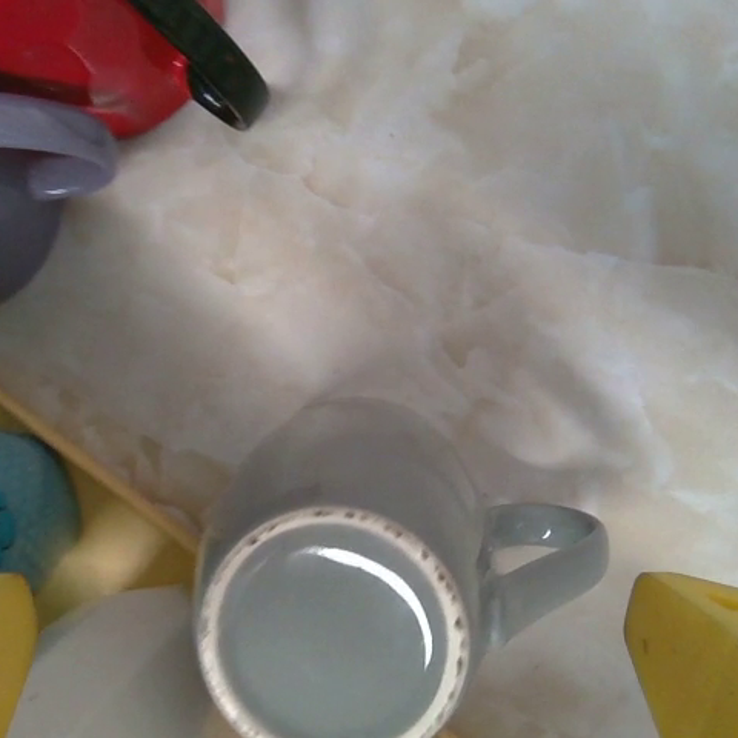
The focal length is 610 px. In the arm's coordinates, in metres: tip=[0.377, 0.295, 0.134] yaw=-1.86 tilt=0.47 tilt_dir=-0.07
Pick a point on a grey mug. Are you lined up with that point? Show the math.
Grey mug: pixel (328, 615)
Where the gripper would land: (343, 563)
Error right in the picture ≈ -0.003 m
Error up in the picture ≈ -0.010 m
Picture right, in the arm's axes = (cos(yaw), sin(yaw)) = (cos(-1.86), sin(-1.86)) = (-0.285, -0.958)
Picture up, in the arm's axes = (-sin(yaw), cos(yaw)) = (0.958, -0.285)
Move = error right · picture right + error up · picture up = -0.003 · (-0.285, -0.958) + (-0.010) · (0.958, -0.285) = (-0.009, 0.006) m
Target = tip + move = (0.377, 0.295) + (-0.009, 0.006) = (0.368, 0.301) m
Length of the move = √((-0.009)² + 0.006²) = 0.011 m
Lined up (within 0.02 m)? 0.011 < 0.02, so yes
